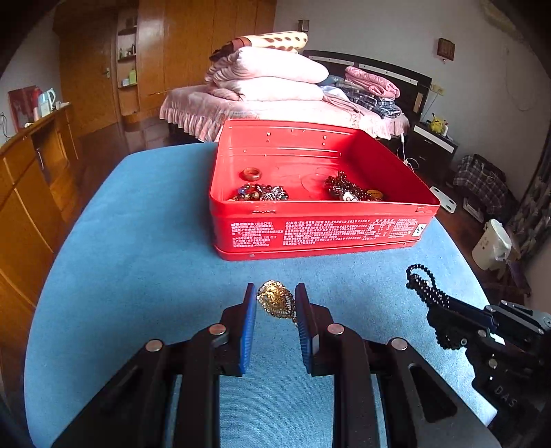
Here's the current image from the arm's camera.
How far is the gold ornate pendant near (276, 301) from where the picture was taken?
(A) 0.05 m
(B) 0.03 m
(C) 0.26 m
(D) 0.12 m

D

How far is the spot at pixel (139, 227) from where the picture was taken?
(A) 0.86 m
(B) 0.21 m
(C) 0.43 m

B

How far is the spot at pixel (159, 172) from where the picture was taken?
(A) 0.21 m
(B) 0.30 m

B

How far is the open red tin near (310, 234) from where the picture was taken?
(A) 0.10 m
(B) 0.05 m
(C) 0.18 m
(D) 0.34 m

C

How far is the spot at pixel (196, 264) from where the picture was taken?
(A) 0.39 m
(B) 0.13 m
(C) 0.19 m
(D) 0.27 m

C

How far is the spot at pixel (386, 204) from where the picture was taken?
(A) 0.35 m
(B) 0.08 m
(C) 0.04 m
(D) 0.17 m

D

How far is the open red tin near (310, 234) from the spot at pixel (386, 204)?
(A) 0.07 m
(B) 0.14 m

A

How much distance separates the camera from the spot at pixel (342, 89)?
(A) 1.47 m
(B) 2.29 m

A

